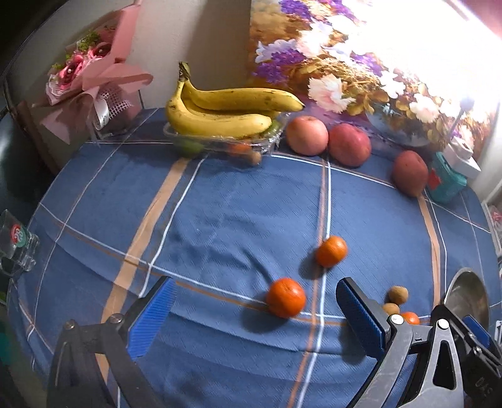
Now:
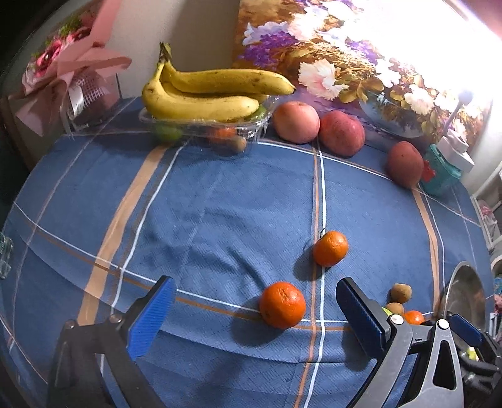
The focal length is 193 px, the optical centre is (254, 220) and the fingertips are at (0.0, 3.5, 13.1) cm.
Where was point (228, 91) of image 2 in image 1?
[243, 109]
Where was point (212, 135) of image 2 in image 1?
[230, 150]
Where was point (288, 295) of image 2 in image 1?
[290, 289]
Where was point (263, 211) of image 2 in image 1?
[273, 217]
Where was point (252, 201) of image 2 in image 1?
[264, 208]
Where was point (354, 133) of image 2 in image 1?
[360, 145]
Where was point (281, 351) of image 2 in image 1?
[284, 339]
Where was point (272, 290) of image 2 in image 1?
[277, 285]
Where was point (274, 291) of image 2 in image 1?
[278, 285]
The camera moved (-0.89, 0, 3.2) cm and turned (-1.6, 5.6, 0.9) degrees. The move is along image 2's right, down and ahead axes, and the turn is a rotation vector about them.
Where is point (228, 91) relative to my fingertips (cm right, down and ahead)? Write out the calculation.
In image 1: (243, 109)
Lens distortion: too large to triangulate
Depth by eye ≈ 22.1 cm
Right of the camera ≈ -3.5 cm
Down from the camera ≈ -17.7 cm
Offset = (right, down, depth) - fingertips = (-3.5, -17.7, 22.1) - (0.0, 3.5, 13.1) = (-3.5, -21.2, 9.0) cm
Is that point where the fingertips would close? no
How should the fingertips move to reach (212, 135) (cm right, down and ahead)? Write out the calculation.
In image 1: (230, 150)
Lens distortion: small
Corrected for the turn = (230, 150) rotated by (1.6, -5.6, -0.9) degrees = (209, 143)
Shift in y = 143 - 135 = 8 px, too small to triangulate
Depth by eye ≈ 23.9 cm
Right of the camera ≈ -5.6 cm
Down from the camera ≈ -11.5 cm
Offset = (right, down, depth) - fingertips = (-5.6, -11.5, 23.9) - (0.0, 3.5, 13.1) = (-5.6, -15.0, 10.8) cm
Is that point where the fingertips would close? no
